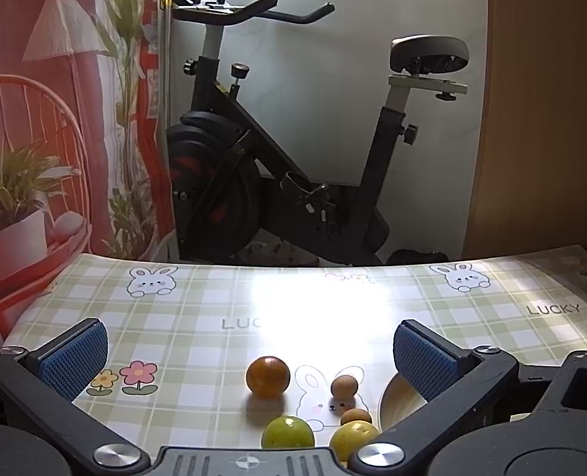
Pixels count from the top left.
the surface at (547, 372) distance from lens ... 0.09 m
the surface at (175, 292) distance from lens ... 0.60 m
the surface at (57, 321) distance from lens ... 0.52 m
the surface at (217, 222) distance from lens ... 1.45 m
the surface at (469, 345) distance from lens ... 0.50 m
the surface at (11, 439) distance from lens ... 0.06 m
